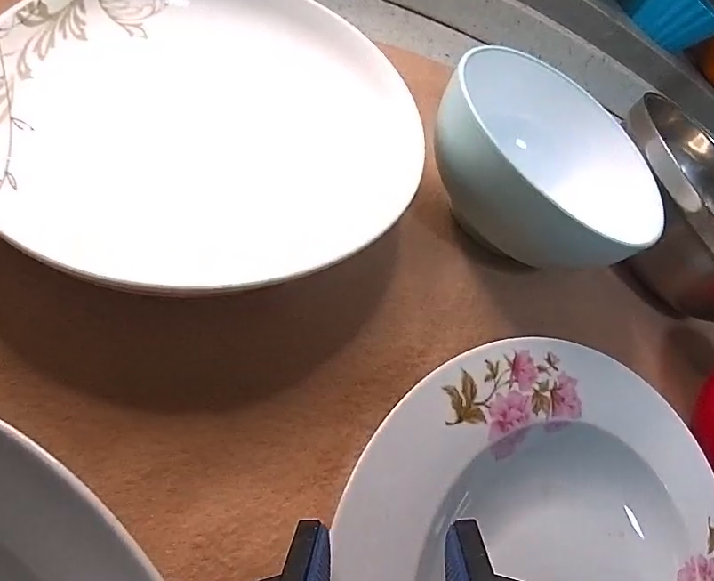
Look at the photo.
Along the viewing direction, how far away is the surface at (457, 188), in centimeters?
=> Around 20.7 centimeters.
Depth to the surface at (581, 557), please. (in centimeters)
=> Roughly 17.5 centimeters from the viewpoint.
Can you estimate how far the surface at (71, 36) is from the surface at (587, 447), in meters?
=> Around 0.271 meters, point to point.
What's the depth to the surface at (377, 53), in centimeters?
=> Roughly 22.9 centimeters.
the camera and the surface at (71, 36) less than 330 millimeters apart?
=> yes
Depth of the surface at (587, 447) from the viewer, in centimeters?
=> Estimated at 18.8 centimeters.
